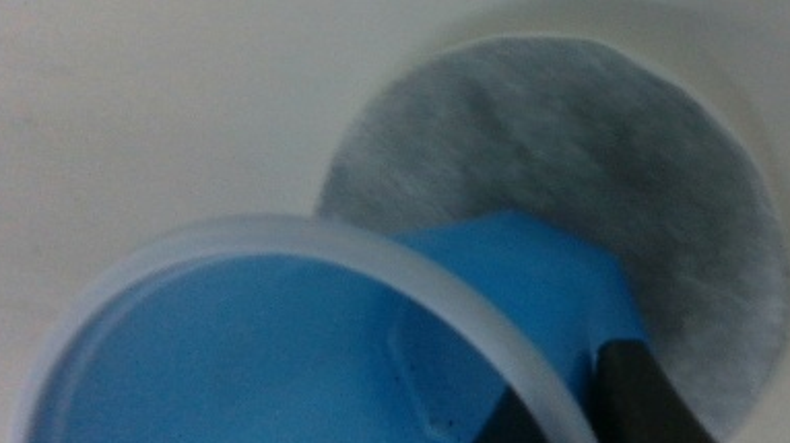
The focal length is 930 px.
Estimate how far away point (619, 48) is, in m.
0.164
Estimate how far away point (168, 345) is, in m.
0.166
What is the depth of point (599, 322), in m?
0.157
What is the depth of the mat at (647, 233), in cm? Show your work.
Real size ≈ 8.0 cm
Edge pixels: (389, 87), (789, 313)
Apparent size = √((789 − 389)² + (313 − 87)²) = 459 px
Depth = focal length × real size ÷ apparent size = 930 × 8.0 ÷ 459 = 16.2 cm
